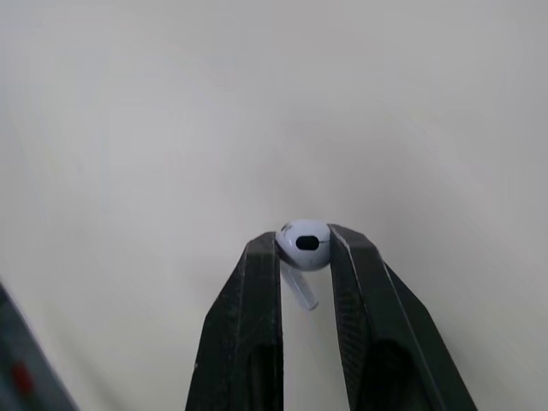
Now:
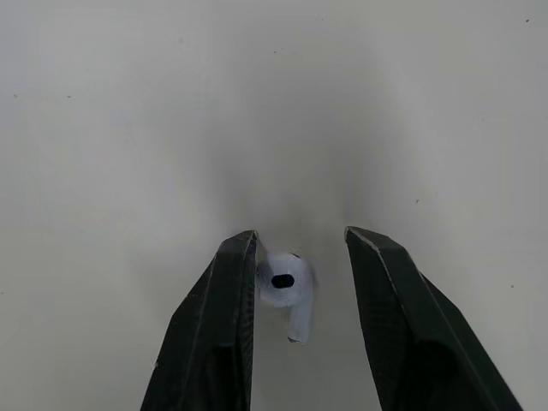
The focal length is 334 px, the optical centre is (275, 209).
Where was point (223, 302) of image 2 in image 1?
on the gripper
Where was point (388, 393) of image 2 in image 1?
on the gripper
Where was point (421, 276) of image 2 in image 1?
on the gripper
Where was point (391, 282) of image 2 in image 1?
on the gripper
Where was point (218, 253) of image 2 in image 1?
on the gripper
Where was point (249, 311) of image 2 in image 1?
on the gripper
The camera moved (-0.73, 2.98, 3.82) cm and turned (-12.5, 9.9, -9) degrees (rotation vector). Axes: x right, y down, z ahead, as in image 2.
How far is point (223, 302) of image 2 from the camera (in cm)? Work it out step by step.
Same point in image 1: it moves with the camera, so can't triangulate
Depth ≈ 6.6 cm
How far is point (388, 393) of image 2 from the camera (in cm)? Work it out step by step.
Same point in image 1: it moves with the camera, so can't triangulate
Depth ≈ 6.9 cm
